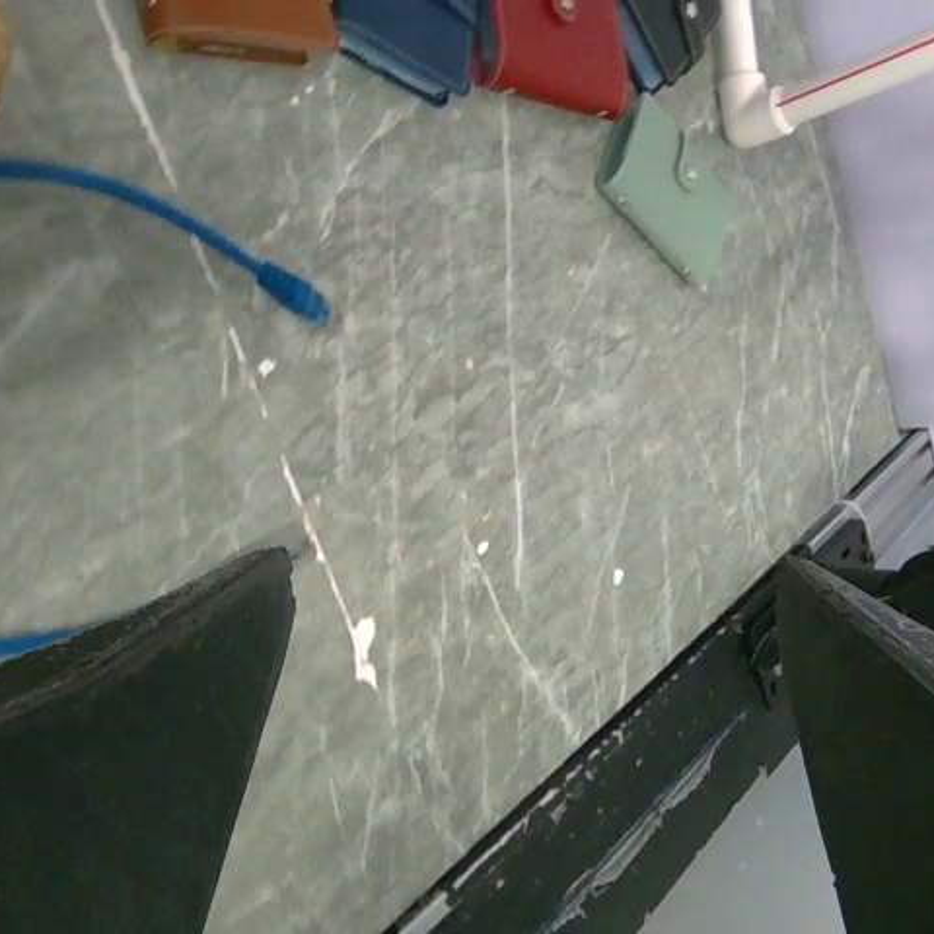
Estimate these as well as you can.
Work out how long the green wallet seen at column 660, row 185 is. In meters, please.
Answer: 0.108 m
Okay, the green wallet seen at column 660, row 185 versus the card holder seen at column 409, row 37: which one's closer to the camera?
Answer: the card holder
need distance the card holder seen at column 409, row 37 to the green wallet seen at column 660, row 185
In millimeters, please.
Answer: 191 mm
